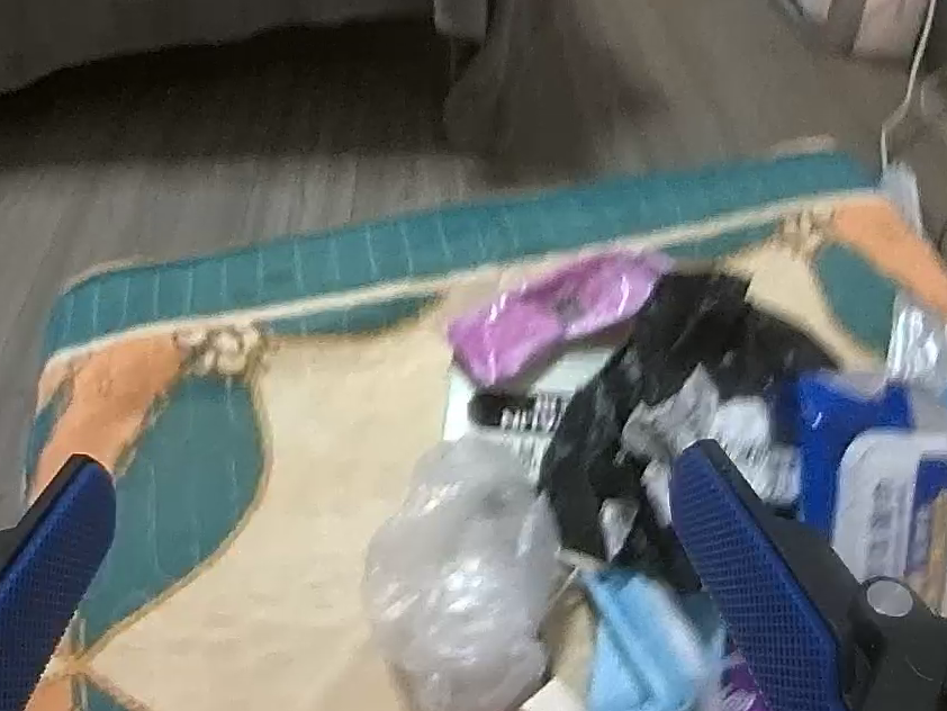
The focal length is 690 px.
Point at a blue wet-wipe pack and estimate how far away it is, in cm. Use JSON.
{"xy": [890, 488], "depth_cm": 18.4}
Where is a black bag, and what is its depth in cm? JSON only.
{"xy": [666, 386], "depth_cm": 23.3}
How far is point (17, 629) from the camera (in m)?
0.072
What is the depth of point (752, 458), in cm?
21.1
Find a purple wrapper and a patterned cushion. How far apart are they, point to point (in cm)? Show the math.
Purple wrapper: at (551, 297), depth ≈ 30.2 cm
Patterned cushion: at (180, 453), depth ≈ 29.4 cm
Offset in the image plane ≈ 18.0 cm
Depth offset = 30.2 − 29.4 = 0.8 cm
Straight-line distance = √(offset in the image plane² + depth offset²) = √(18.0² + 0.8²) = 18.0 cm
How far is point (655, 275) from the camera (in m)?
0.291
